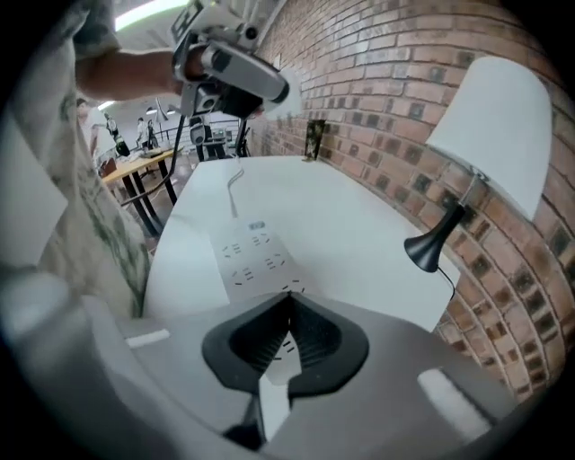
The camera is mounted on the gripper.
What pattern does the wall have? Rows of reddish-brown bricks
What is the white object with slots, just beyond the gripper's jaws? It is a power strip with several sockets.
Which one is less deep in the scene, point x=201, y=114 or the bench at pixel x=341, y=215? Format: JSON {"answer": "point x=201, y=114"}
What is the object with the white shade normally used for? It is used to give light.
